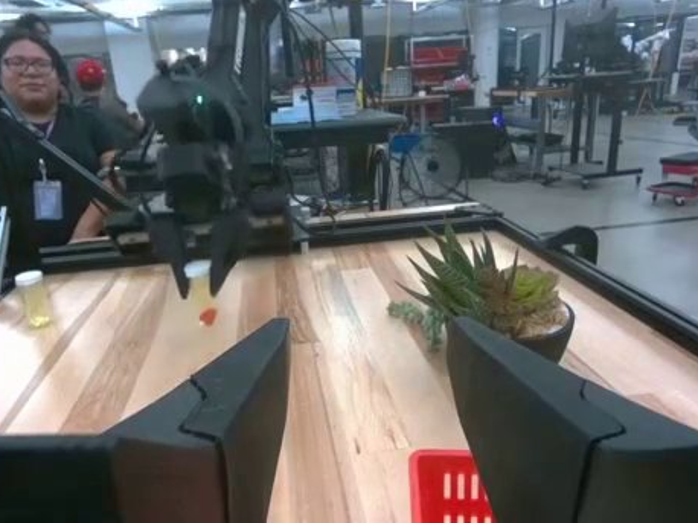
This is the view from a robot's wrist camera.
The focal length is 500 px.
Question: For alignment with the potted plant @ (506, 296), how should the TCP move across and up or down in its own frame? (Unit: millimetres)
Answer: 129 to the right; 108 down

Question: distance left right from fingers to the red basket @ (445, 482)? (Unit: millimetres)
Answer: 54 to the right

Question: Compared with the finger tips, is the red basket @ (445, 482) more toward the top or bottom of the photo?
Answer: Bottom

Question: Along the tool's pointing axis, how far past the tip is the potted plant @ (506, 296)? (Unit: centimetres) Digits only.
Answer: 24.6

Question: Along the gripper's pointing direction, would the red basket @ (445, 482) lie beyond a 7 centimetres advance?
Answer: Yes

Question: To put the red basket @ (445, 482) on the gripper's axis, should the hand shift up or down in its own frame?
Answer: down

